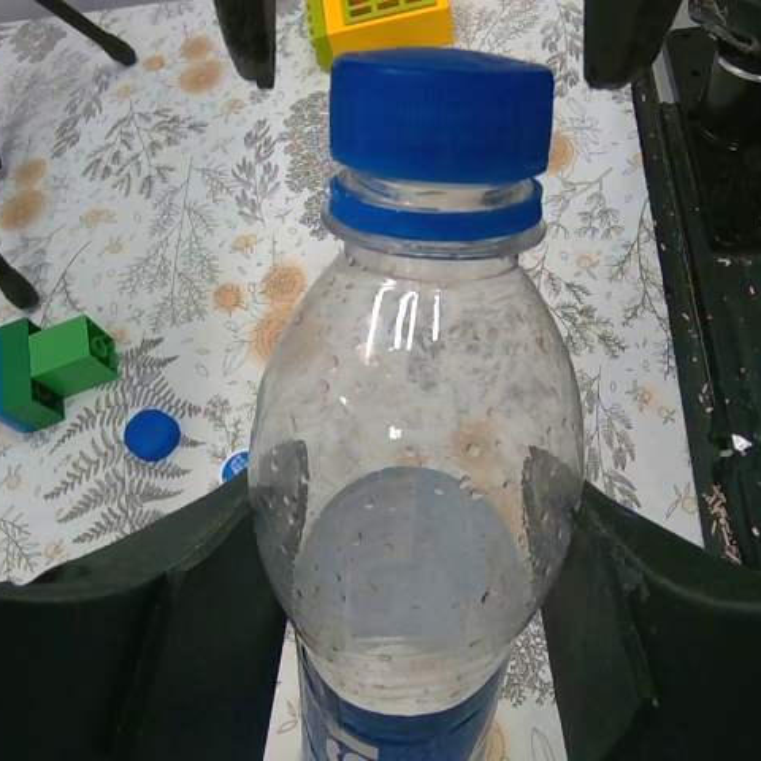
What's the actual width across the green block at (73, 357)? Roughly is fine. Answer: About 5 centimeters.
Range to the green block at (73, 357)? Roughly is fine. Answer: About 37 centimeters.
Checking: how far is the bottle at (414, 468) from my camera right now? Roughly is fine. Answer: About 9 centimeters.
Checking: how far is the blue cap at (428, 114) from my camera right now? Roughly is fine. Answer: About 7 centimeters.
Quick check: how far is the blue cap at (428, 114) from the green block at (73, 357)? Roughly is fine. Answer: About 37 centimeters.
